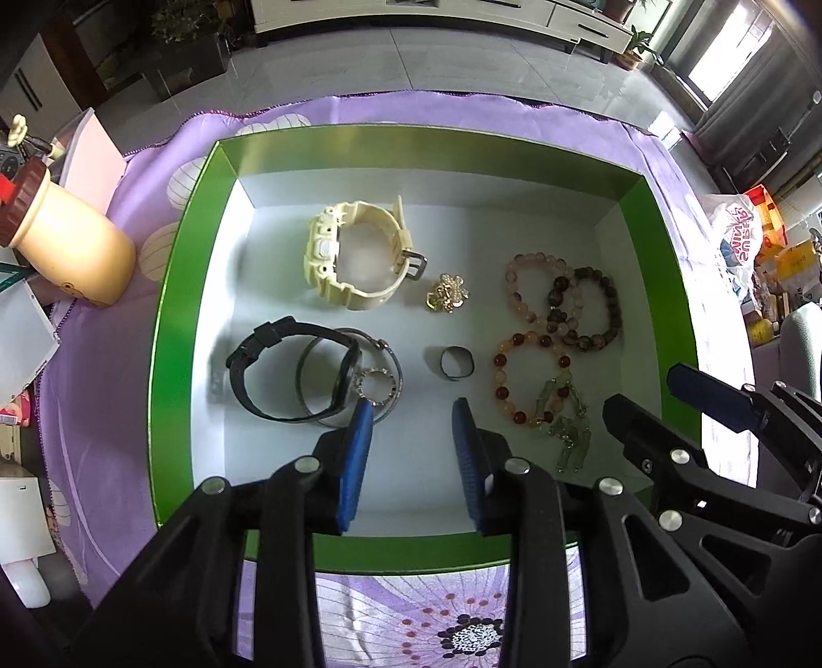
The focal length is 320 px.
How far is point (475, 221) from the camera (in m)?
0.208
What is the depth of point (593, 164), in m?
0.154
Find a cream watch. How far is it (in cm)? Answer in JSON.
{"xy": [323, 242], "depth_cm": 15.3}
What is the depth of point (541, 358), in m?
0.187
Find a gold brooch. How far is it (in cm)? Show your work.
Pixel: (449, 293)
Endpoints: (435, 311), (461, 277)
Size in pixels = √((461 - 435)² + (311 - 277)²) = 43 px
Real size ≈ 2.6 cm
Distance from the camera = focal length × real size / size in pixels = 320 × 2.6 / 43 = 19.3 cm
